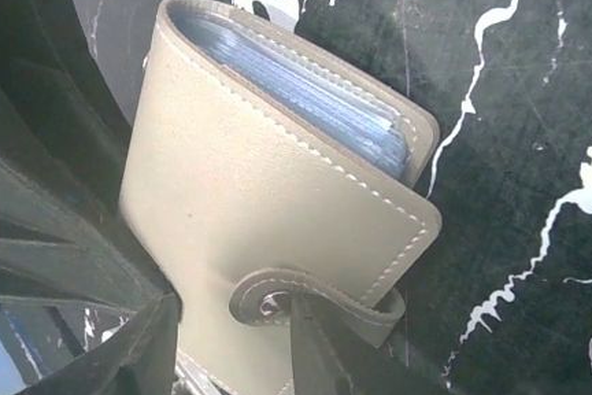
how far r the fingers from the holder at (x=248, y=196)
Give it in centimeters. Roughly 2.8 cm
